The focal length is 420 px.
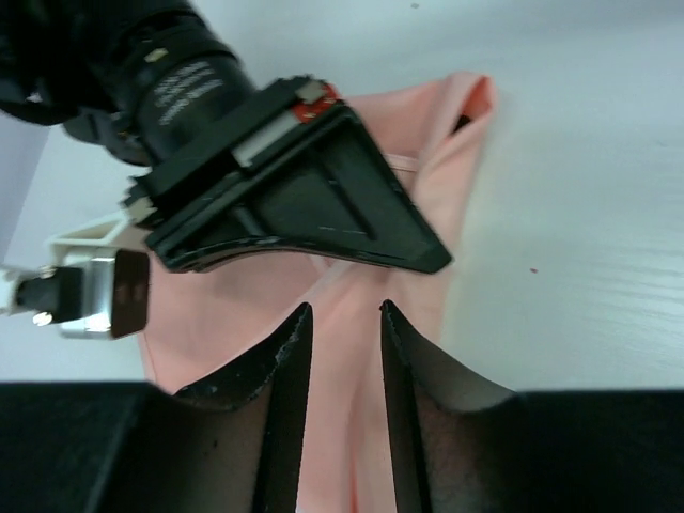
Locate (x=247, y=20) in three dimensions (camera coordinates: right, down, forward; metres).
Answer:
(-0.085, -0.201, 0.352)

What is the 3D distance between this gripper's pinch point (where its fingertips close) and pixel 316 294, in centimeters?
9.7

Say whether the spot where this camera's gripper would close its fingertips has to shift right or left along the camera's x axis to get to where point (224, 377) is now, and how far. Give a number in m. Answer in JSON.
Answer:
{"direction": "left", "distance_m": 0.023}

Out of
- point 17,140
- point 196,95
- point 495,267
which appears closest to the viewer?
point 196,95

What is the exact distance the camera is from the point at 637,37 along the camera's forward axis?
185 millimetres

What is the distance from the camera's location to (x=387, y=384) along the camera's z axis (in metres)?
0.129

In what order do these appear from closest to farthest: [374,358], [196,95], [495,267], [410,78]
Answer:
1. [196,95]
2. [495,267]
3. [374,358]
4. [410,78]

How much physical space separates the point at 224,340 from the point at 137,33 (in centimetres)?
18.4

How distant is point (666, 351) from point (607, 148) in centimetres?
8.8

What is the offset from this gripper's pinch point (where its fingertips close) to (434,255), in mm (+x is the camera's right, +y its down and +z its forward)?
(41, -20, 41)

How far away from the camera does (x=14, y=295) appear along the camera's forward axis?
163mm

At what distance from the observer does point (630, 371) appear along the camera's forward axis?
16.0 centimetres

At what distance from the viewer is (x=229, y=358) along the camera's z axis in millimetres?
269

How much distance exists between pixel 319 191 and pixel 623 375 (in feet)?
0.467

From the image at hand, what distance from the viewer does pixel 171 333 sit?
31.3cm

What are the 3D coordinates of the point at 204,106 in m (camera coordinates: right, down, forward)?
(-0.059, -0.062, 0.171)

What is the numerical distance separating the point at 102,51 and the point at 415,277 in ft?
0.571

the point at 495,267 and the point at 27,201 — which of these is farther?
the point at 27,201

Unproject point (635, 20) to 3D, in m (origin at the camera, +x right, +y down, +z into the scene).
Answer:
(0.130, -0.107, 0.187)

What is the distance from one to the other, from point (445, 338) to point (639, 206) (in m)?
0.100

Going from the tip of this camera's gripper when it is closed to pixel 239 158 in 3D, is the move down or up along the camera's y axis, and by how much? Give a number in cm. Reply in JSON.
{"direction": "up", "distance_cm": 5.8}

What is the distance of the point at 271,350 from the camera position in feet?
0.330

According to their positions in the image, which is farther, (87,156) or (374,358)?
(87,156)

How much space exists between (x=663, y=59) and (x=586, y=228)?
79mm

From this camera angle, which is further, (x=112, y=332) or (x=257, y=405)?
(x=112, y=332)

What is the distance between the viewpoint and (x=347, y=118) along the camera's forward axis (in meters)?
0.175

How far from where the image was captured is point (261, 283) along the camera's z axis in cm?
27.4
